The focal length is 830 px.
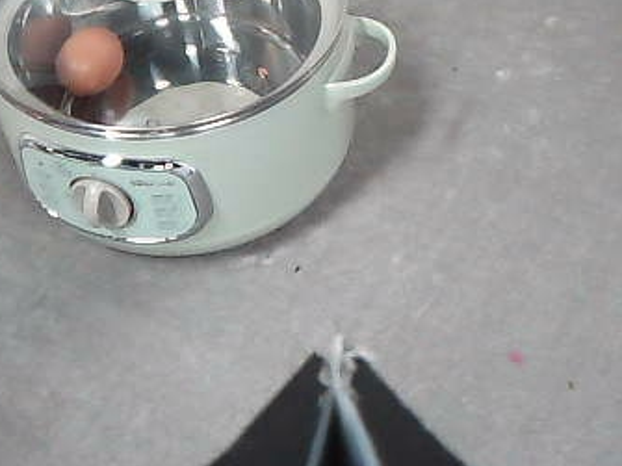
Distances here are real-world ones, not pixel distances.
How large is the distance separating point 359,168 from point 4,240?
259 mm

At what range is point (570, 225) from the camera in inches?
23.10

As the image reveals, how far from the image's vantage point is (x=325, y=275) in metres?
0.573

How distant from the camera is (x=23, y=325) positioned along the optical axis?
56.0 cm

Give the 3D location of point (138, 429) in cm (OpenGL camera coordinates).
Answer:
(-10.4, -11.9, -51.4)

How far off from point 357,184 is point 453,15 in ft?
0.683

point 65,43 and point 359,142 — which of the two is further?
point 359,142

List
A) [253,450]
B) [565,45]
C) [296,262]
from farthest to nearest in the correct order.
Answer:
[565,45] → [296,262] → [253,450]

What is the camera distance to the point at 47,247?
597mm

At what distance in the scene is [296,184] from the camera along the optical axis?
21.66 inches

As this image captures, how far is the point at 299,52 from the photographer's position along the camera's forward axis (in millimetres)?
586

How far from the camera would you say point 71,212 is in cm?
52.4

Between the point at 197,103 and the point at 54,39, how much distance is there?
0.367 ft

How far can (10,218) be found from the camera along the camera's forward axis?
613mm

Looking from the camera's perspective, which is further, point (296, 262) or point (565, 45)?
point (565, 45)

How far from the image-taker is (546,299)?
552 millimetres

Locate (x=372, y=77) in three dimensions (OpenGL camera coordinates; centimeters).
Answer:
(3.8, 9.7, -51.5)

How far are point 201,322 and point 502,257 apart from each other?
0.209 metres

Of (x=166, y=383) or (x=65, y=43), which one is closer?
(x=166, y=383)

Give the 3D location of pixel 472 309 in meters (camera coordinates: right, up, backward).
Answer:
(0.107, -0.050, -0.551)

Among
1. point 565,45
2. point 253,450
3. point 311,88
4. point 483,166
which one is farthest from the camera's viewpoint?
point 565,45

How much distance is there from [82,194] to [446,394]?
252 mm

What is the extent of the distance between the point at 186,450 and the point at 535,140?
1.126 ft
